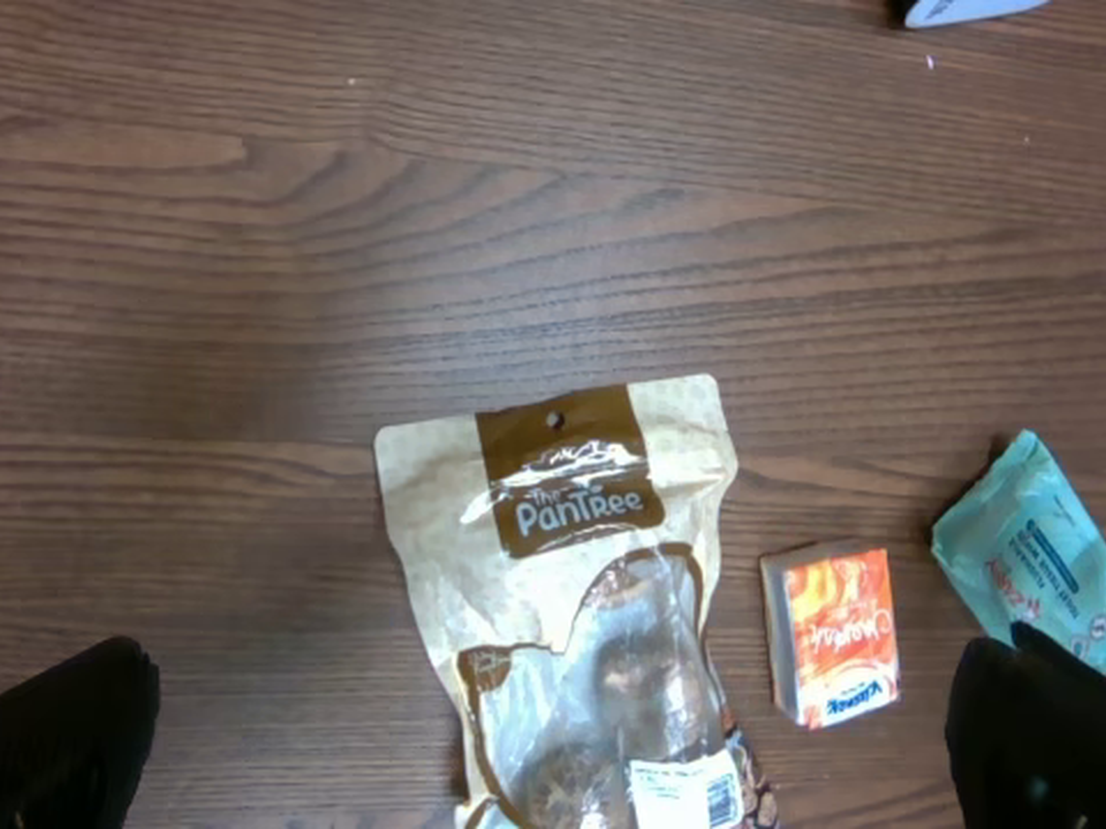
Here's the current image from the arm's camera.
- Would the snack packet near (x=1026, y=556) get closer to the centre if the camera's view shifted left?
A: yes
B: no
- B
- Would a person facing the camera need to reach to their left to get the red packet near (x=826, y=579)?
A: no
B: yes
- B
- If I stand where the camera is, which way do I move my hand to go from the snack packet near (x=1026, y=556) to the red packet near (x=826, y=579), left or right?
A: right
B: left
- B
